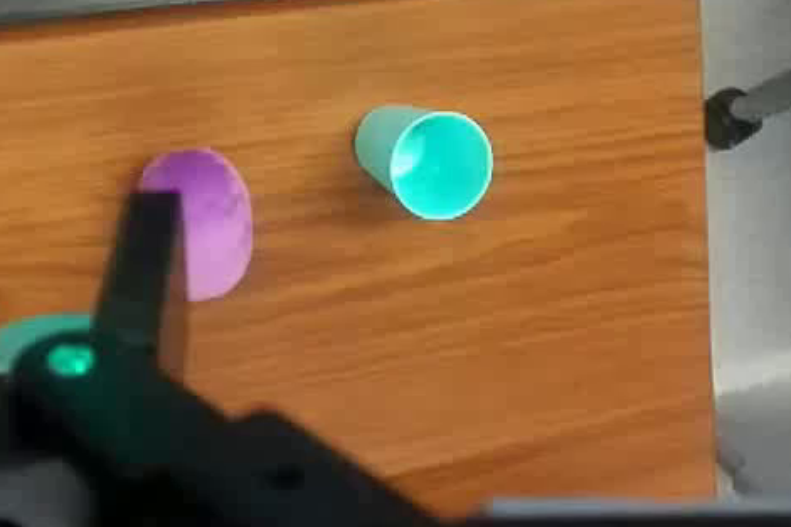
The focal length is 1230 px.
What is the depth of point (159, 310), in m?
0.13
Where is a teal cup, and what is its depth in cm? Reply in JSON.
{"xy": [419, 147], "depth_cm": 58.9}
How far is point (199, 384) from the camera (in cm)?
62.0
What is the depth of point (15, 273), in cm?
58.5
